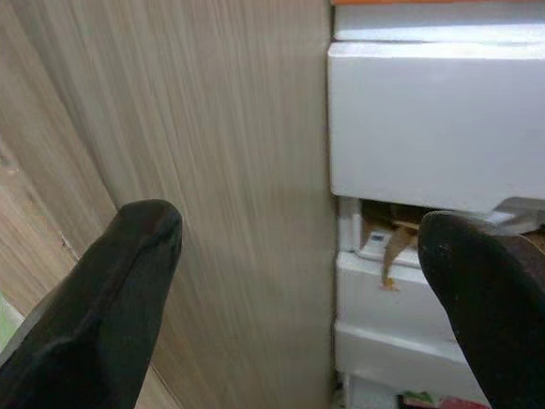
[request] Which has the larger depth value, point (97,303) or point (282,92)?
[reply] Farther: point (282,92)
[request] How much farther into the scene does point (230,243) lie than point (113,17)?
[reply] 7.8cm, approximately.
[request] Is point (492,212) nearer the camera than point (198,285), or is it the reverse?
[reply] Point (198,285) is closest.
